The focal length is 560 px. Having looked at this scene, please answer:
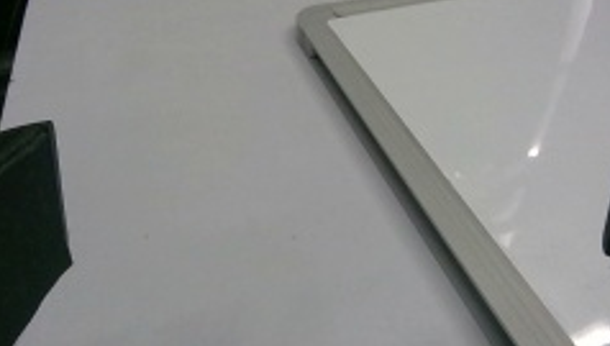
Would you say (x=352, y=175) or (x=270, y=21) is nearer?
(x=352, y=175)

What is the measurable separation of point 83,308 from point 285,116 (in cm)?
12.9

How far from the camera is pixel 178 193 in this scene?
0.237 metres

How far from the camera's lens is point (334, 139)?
25.9cm

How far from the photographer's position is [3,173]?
71mm

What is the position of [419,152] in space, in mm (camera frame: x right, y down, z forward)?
(48, -9, 240)

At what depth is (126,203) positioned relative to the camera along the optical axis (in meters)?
0.233

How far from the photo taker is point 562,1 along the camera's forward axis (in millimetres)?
343

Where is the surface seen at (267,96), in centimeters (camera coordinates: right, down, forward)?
(-2.0, -4.1, 28.9)

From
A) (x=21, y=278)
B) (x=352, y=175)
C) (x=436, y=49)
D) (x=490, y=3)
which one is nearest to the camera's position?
(x=21, y=278)

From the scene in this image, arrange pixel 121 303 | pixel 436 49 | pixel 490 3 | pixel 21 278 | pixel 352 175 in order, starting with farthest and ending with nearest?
pixel 490 3
pixel 436 49
pixel 352 175
pixel 121 303
pixel 21 278

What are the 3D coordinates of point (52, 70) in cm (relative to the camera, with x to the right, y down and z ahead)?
(-14.8, -6.0, 31.6)

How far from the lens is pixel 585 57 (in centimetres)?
29.6

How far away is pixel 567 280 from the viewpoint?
19.5 cm

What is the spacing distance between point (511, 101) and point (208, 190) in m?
0.150

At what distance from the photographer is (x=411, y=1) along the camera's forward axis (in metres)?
0.345

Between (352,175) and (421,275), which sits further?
(352,175)

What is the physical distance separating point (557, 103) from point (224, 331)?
188 millimetres

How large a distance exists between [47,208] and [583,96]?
260 mm

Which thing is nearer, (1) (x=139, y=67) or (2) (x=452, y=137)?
(2) (x=452, y=137)

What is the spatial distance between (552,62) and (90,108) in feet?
0.799

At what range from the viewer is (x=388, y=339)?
18.4cm

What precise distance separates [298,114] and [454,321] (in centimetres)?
12.7
